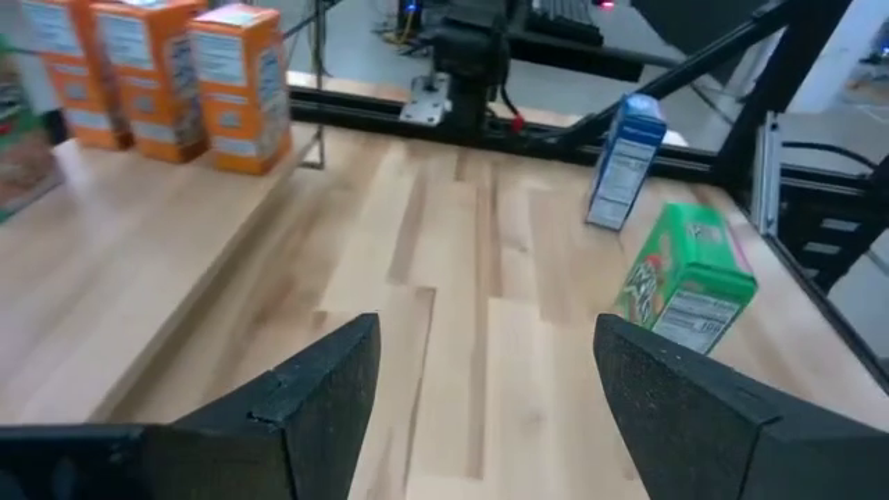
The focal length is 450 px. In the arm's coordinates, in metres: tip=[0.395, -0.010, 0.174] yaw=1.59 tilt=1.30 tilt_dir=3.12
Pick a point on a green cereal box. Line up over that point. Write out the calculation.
Green cereal box: pixel (689, 285)
Spot straight below the gripper: below the image
Error right in the image ≈ 0.132 m
Error up in the image ≈ 0.115 m
Image right, in the arm's axes = (cos(yaw), sin(yaw)) = (cos(1.59), sin(1.59)) = (-0.019, 1.000)
Image up, in the arm's axes = (-sin(yaw), cos(yaw)) = (-1.000, -0.019)
Move = error right × image right + error up × image up = 0.132 × (-0.019, 1.000) + 0.115 × (-1.000, -0.019) = (-0.118, 0.130) m
Target = tip + move = (0.395, -0.010) + (-0.118, 0.130) = (0.277, 0.120) m
Distance to move = √((-0.118)² + 0.130²) = 0.176 m
Lined up to begin with (within 0.02 m)? 0.176 ≥ 0.02, so no
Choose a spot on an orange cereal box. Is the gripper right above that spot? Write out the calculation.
Orange cereal box: pixel (93, 115)
Spot straight below the gripper: below the image
Error right in the image ≈ -0.304 m
Error up in the image ≈ 0.296 m
Image right, in the arm's axes = (cos(yaw), sin(yaw)) = (cos(1.59), sin(1.59)) = (-0.019, 1.000)
Image up, in the arm's axes = (-sin(yaw), cos(yaw)) = (-1.000, -0.019)
Move = error right × image right + error up × image up = -0.304 × (-0.019, 1.000) + 0.296 × (-1.000, -0.019) = (-0.290, -0.310) m
Target = tip + move = (0.395, -0.010) + (-0.290, -0.310) = (0.105, -0.320) m
Distance to move = √((-0.290)² + (-0.310)²) = 0.424 m
Lined up (within 0.02 m)? 0.424 ≥ 0.02, so no
